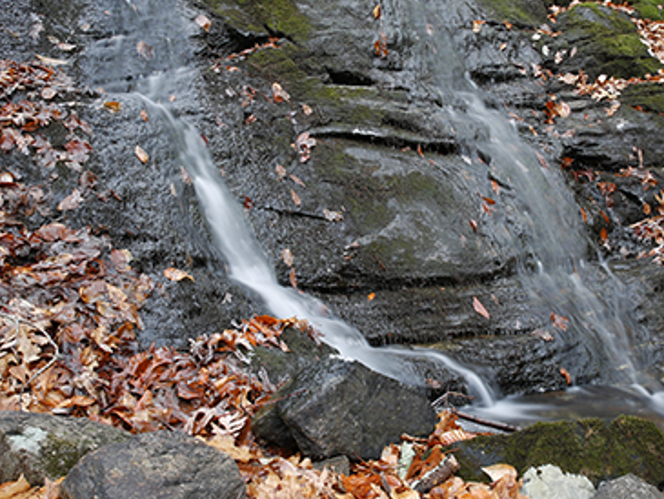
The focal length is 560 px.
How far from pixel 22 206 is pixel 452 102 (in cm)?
536

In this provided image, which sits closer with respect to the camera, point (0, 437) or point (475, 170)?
point (0, 437)

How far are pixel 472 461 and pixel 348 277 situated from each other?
2.49 m

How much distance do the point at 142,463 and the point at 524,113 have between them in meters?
6.96

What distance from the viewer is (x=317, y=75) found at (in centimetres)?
716

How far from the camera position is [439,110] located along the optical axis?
736 cm

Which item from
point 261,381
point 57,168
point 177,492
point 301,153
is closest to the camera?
point 177,492

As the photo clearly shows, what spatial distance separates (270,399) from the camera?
12.8 feet

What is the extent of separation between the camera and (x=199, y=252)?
5390mm

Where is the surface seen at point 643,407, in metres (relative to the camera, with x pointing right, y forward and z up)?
(2.90, 5.12, -1.46)

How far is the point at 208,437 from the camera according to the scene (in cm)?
371

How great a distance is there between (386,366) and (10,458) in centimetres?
298

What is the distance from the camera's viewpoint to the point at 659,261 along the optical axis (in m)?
6.42

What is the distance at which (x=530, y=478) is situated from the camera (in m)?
3.21

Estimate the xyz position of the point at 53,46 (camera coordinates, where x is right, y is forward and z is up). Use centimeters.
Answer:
(-324, 667, 239)

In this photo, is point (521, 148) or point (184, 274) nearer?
point (184, 274)

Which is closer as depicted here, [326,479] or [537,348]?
[326,479]

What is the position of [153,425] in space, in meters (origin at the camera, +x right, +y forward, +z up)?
(-1.11, 3.73, -1.09)

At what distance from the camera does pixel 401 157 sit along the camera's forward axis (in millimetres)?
6529

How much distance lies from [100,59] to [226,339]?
4.19 meters

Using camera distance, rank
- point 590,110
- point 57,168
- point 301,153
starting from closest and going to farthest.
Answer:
1. point 57,168
2. point 301,153
3. point 590,110

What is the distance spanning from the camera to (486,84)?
8.18 m

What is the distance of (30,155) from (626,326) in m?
6.24
